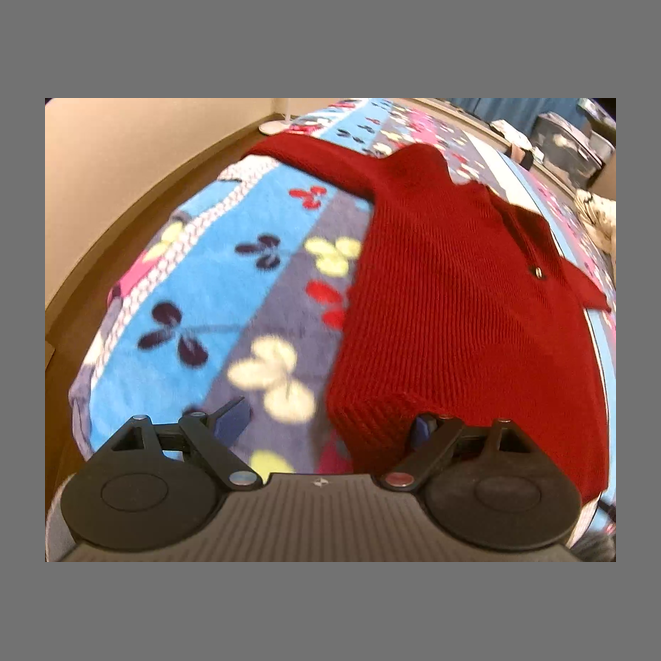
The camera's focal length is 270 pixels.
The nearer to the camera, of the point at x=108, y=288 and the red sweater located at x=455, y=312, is the red sweater located at x=455, y=312.
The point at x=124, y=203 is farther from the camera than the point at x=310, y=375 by 0.582m.
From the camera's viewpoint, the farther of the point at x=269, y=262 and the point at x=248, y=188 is the point at x=248, y=188.
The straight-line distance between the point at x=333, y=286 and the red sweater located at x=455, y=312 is 0.132m.
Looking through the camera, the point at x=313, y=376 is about 0.212m away.
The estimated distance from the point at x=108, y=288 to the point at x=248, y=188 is 0.793m.
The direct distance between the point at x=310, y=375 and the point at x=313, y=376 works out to 0.003m.
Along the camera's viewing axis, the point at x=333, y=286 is 0.258m out.
